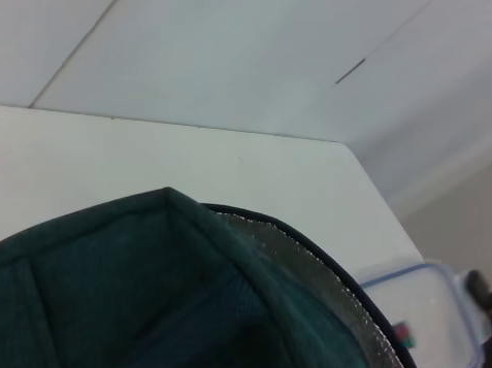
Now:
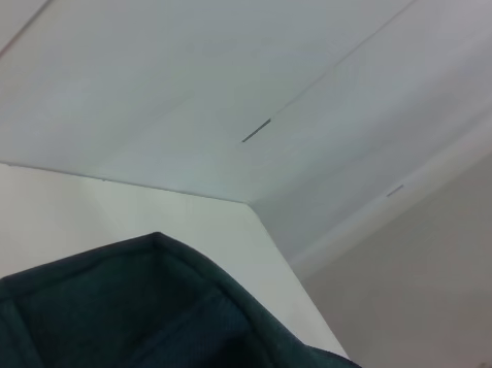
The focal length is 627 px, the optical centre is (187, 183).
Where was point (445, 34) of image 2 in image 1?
out of view
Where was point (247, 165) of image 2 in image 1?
[341, 106]
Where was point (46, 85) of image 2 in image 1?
[142, 44]
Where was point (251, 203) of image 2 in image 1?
[347, 143]
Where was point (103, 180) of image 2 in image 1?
[198, 128]
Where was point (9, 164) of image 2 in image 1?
[112, 117]
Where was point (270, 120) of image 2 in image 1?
[364, 61]
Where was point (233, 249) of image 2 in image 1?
[328, 190]
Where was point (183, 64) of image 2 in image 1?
[270, 14]
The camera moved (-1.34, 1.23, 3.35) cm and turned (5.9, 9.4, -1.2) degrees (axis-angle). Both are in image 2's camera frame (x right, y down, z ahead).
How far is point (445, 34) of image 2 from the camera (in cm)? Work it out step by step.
In image 1: out of view, so can't triangulate
Estimated depth ≈ 73.0 cm
